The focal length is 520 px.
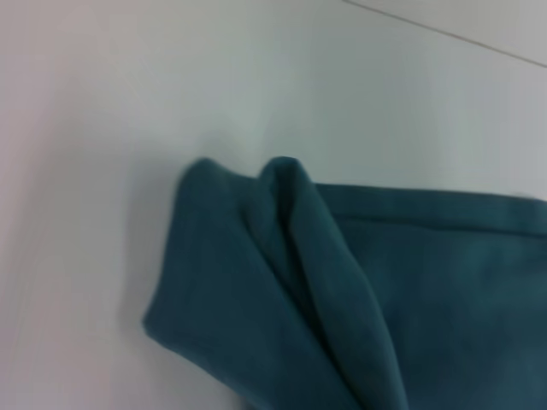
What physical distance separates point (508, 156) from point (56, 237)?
0.354 metres

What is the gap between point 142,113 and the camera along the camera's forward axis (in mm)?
306

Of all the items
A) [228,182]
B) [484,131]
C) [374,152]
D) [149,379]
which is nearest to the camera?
[149,379]

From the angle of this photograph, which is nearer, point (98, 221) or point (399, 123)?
point (98, 221)

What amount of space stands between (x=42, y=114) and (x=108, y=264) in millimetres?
88

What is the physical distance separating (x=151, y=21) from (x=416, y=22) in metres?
0.222

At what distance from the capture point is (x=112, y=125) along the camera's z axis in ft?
0.972

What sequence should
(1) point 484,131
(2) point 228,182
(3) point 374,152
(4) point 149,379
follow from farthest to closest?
(1) point 484,131 → (3) point 374,152 → (2) point 228,182 → (4) point 149,379

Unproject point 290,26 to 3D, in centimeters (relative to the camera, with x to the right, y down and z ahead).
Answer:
(1.5, -12.9, 36.9)

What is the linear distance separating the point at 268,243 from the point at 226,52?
5.10 inches

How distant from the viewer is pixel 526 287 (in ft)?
1.314

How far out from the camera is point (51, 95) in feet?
0.938

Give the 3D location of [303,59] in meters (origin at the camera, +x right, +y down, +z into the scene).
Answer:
(0.025, -0.105, 0.367)

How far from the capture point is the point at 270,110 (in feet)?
1.131

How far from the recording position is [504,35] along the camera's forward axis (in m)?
0.475

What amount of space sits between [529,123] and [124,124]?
34.9cm

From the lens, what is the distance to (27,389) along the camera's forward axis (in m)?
0.248

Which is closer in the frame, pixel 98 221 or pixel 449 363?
pixel 98 221

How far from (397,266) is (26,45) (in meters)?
0.267

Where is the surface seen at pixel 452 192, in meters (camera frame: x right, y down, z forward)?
(0.139, -0.012, 0.395)

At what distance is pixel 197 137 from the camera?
31.8 centimetres

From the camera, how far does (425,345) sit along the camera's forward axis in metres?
0.350

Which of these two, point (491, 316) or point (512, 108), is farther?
point (512, 108)
